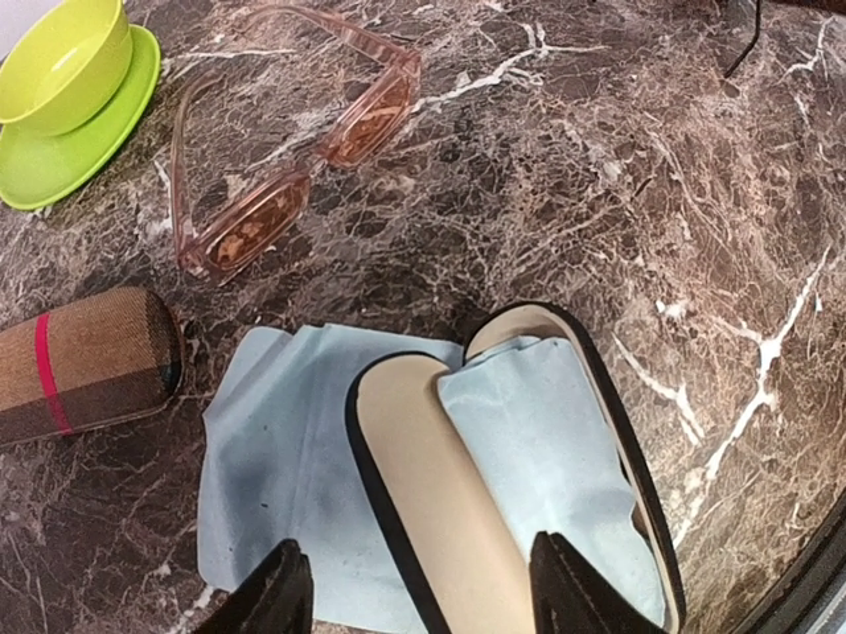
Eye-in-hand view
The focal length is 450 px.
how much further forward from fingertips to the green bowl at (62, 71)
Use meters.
0.215 meters
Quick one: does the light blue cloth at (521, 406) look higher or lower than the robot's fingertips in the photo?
higher
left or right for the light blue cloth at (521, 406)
right
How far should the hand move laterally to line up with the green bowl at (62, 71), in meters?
left: 0.257 meters
